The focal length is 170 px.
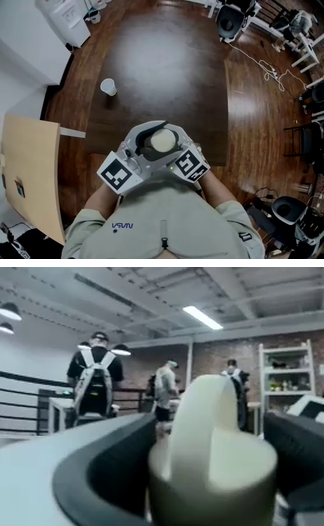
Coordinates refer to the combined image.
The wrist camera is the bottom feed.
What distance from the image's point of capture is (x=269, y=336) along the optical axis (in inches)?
127.16

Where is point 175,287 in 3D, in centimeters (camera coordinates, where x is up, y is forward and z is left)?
(194.5, 273.4, -16.7)

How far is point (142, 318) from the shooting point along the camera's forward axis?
4.102m

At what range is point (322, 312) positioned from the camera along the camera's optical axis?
2097 mm

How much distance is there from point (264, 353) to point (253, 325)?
0.960 meters

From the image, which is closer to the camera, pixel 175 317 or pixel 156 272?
pixel 156 272

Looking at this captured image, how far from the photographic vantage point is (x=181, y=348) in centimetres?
467.1

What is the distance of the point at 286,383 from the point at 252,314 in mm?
1526

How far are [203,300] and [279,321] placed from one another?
183.7cm

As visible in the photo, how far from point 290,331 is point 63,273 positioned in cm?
485.4

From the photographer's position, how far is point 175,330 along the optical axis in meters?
4.548

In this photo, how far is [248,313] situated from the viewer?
9.031 feet

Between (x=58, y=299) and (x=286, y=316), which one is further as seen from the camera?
(x=58, y=299)

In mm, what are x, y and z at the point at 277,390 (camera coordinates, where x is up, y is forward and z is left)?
(-7, 2991, -2199)

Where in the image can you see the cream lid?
(212,460)

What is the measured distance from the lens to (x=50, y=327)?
178.68 inches

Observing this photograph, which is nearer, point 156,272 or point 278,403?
point 156,272

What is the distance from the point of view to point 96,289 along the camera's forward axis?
270.7 cm
